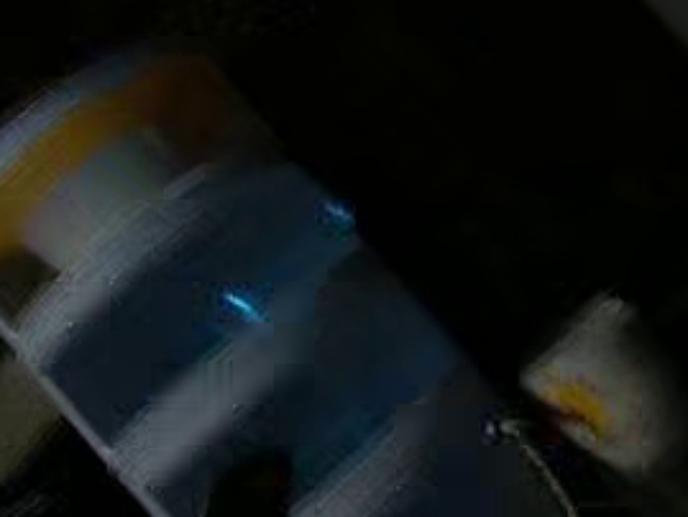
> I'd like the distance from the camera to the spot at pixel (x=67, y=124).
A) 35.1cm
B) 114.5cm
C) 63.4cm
C)
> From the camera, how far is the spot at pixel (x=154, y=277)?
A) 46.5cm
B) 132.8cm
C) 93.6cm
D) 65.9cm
D)
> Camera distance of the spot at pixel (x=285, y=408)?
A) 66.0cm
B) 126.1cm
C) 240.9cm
A)
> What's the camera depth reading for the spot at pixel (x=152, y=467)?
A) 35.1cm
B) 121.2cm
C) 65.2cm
C)
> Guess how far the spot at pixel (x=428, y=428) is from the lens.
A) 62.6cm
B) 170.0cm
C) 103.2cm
A)
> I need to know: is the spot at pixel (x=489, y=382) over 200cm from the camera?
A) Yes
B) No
B)
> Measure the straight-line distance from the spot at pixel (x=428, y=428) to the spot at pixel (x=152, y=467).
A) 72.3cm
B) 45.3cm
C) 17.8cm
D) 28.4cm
C)
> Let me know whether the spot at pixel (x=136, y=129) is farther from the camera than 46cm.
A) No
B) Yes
B)
